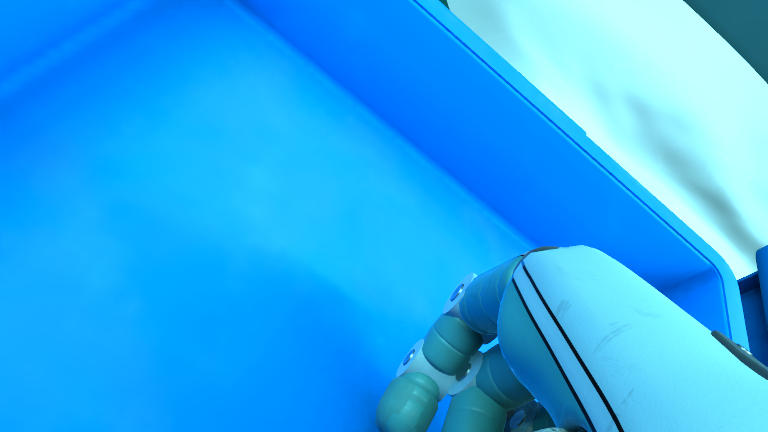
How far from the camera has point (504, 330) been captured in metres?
0.127

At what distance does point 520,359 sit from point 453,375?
6.9cm

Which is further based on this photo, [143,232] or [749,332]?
[749,332]

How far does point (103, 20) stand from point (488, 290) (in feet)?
0.537

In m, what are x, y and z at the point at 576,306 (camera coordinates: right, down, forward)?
(0.035, 0.017, 0.112)

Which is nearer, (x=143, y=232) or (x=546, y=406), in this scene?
(x=546, y=406)

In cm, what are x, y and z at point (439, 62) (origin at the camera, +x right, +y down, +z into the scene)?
(2.3, -6.3, 25.1)

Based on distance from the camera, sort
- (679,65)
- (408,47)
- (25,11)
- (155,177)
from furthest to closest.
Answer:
1. (679,65)
2. (408,47)
3. (155,177)
4. (25,11)

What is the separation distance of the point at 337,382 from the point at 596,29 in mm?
275

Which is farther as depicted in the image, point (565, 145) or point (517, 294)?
point (565, 145)

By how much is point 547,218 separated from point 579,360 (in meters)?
0.190

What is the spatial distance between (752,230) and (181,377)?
397 millimetres

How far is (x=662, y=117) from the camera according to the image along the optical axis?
0.383 meters

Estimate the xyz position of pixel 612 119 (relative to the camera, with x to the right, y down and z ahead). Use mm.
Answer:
(145, -61, 389)

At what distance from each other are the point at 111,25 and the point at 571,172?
191mm

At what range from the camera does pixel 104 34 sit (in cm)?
21.4

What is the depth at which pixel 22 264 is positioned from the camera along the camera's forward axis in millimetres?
160

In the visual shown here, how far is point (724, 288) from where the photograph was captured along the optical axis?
0.268 m

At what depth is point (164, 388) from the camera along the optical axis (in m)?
0.165

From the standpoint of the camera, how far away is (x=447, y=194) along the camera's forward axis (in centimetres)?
28.2

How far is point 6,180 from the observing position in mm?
169

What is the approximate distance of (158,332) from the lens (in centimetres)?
17.1

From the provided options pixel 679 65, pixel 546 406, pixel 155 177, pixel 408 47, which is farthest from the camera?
pixel 679 65
